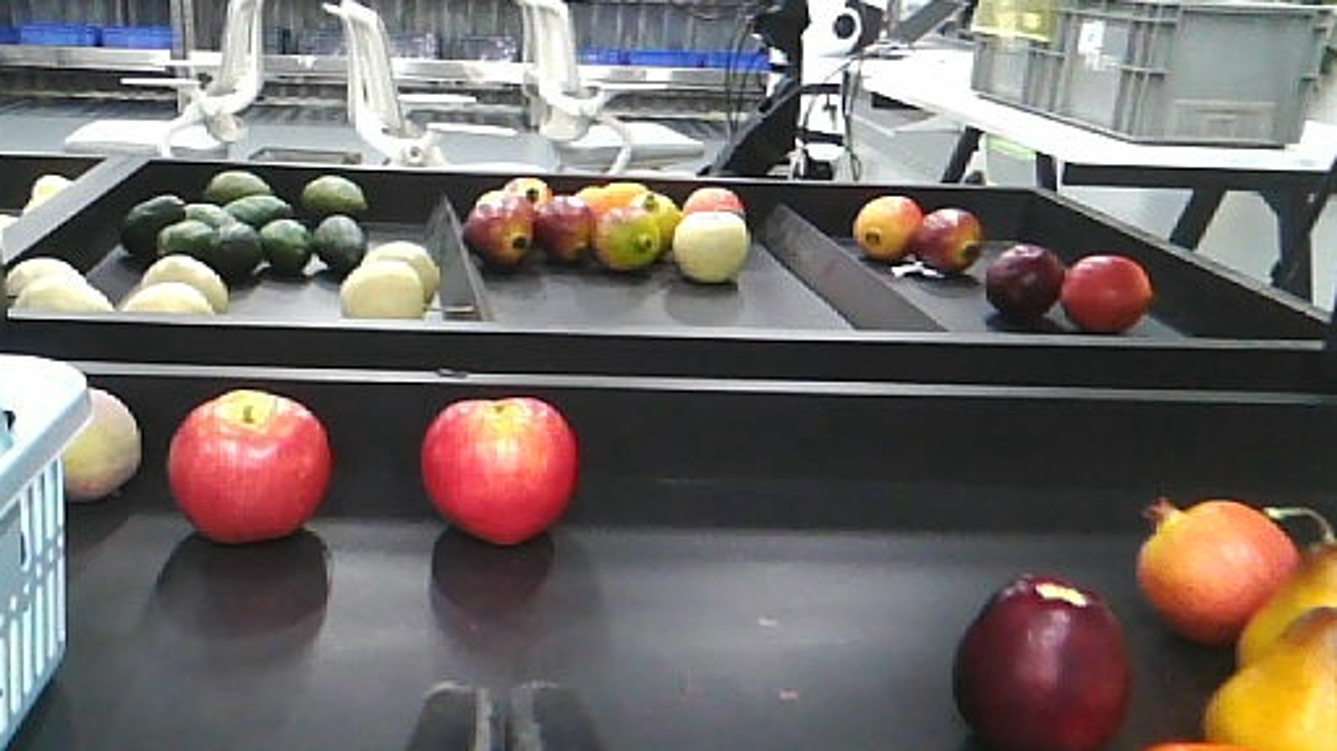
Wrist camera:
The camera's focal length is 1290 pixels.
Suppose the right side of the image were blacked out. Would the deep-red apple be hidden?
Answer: no
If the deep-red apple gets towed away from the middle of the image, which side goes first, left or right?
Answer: left
